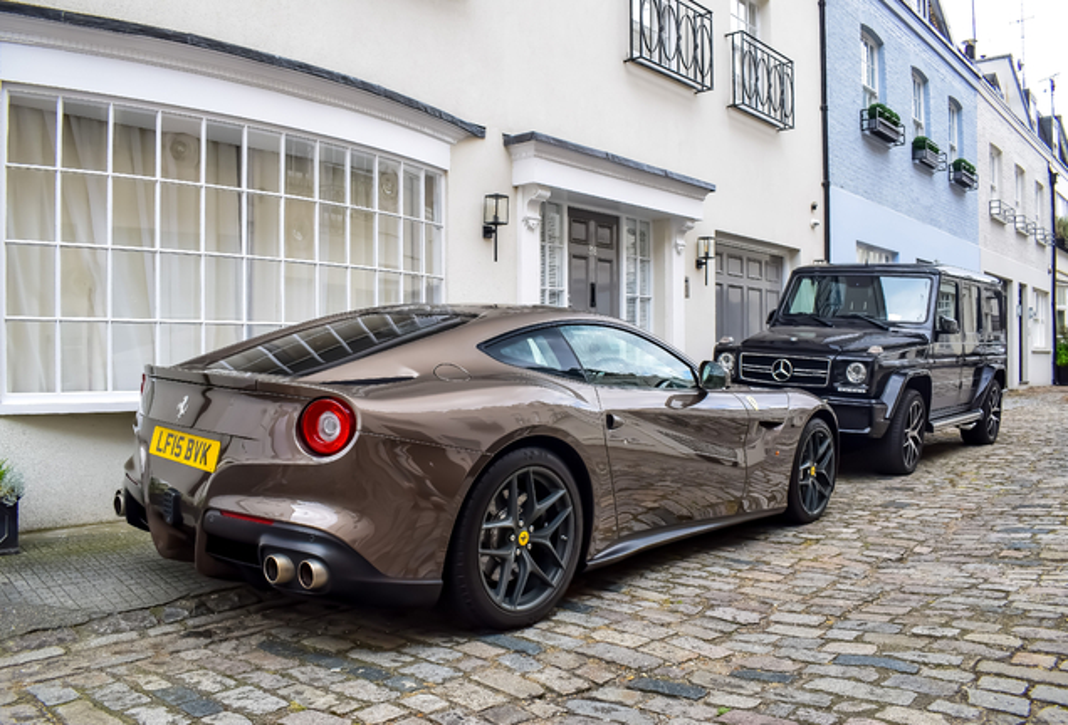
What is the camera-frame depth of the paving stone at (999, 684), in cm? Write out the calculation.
Opposite edges: (978, 680), (1026, 689)
Actual size across the line of sight ≈ 16.3 cm
Size in the image = sqrt((1026 - 978)^2 + (689 - 680)^2) = 49 px
Focal length ≈ 860 px
Depth = focal length * actual size / size in the image = 860 * 16.3 / 49 = 286.1 cm
